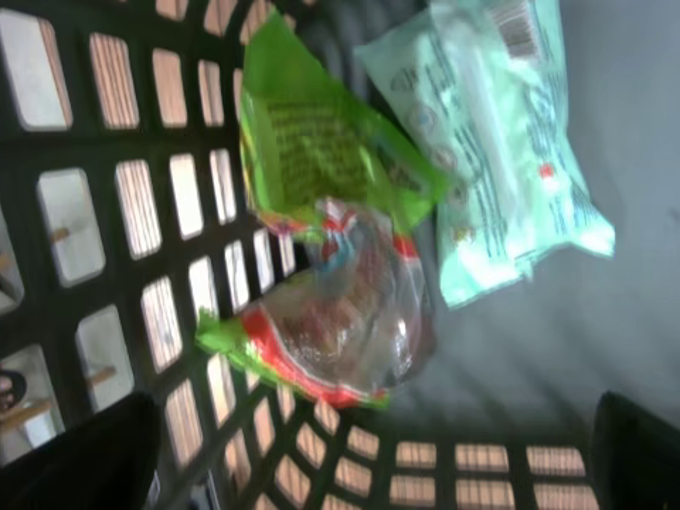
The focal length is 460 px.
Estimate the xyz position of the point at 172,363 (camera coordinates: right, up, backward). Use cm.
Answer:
(-5.1, -3.3, -14.3)

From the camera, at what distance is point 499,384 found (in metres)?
0.25

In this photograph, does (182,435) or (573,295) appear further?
(573,295)

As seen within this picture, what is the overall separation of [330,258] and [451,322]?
0.319ft

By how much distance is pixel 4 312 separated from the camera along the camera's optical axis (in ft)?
0.33

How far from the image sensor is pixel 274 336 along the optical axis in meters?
0.16

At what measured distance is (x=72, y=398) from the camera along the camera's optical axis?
113 millimetres

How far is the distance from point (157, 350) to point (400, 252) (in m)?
0.09

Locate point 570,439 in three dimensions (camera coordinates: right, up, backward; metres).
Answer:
(0.119, -0.096, -0.230)

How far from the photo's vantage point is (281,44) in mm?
158

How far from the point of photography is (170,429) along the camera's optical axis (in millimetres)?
143

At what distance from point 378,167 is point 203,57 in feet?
0.24

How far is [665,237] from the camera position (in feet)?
0.68

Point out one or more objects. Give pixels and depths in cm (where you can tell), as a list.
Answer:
- green snack bag (325, 269)
- pale mint packet (502, 142): 18.0 cm

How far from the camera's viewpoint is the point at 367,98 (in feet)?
0.70

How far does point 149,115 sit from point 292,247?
0.10 m

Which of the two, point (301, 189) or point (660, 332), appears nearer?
point (301, 189)

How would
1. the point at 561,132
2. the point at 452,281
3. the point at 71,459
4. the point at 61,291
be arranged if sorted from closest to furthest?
the point at 71,459 → the point at 61,291 → the point at 561,132 → the point at 452,281
